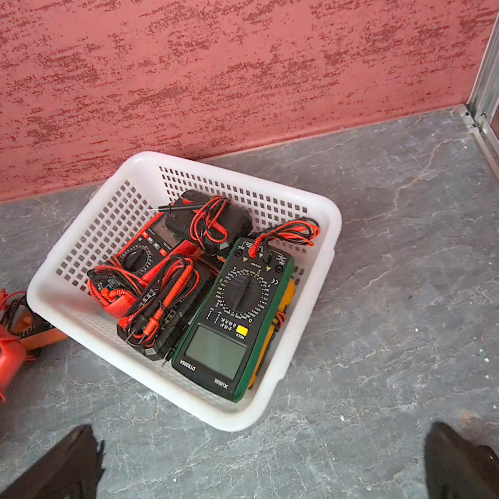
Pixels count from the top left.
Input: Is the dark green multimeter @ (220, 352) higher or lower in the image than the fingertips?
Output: higher
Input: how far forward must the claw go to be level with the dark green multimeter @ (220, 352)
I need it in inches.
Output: 8.7 in
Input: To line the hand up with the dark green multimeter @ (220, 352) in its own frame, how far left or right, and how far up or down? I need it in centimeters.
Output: 4.2 cm to the left / 16.6 cm down
